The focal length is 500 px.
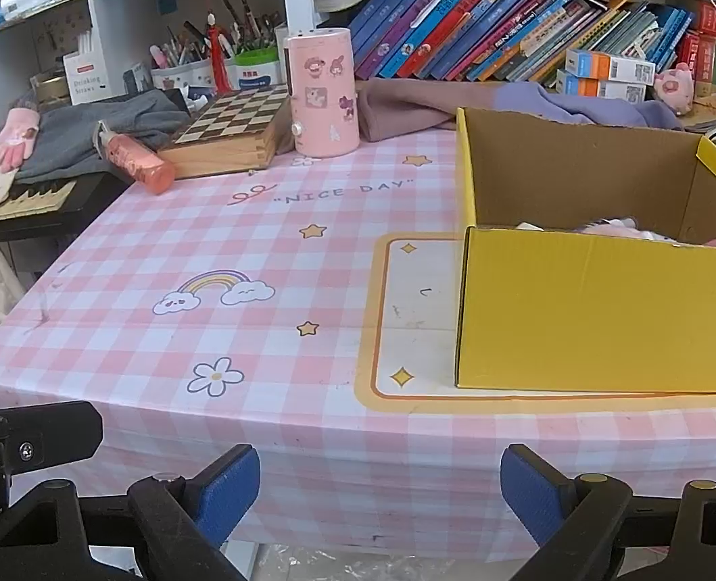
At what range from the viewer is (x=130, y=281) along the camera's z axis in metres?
0.440

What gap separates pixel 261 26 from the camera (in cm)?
89.2

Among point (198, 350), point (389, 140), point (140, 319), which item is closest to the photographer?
point (198, 350)

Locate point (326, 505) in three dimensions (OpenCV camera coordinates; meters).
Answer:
(-0.024, 0.156, 0.344)

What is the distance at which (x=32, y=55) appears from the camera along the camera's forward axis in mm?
992

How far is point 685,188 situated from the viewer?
399 millimetres

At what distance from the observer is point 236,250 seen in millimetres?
464

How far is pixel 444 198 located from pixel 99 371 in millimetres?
370

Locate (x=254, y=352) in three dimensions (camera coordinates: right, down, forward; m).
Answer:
(-0.073, 0.043, 0.350)

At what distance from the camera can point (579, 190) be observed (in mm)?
426

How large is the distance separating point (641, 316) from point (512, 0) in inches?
25.89

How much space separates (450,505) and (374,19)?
2.401ft

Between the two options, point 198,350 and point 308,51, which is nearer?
point 198,350

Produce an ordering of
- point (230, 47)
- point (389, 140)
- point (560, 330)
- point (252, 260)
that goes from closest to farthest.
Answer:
point (560, 330) < point (252, 260) < point (389, 140) < point (230, 47)

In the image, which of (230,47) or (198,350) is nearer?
(198,350)

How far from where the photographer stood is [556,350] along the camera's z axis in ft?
0.907

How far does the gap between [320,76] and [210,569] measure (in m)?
0.588

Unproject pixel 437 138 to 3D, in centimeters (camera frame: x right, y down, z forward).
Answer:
(10.7, -20.9, 66.3)

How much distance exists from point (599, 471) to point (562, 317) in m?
0.106

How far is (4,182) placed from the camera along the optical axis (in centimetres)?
65.4

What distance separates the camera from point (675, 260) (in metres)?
0.226

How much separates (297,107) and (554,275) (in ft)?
1.493

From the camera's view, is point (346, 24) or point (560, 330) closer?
point (560, 330)
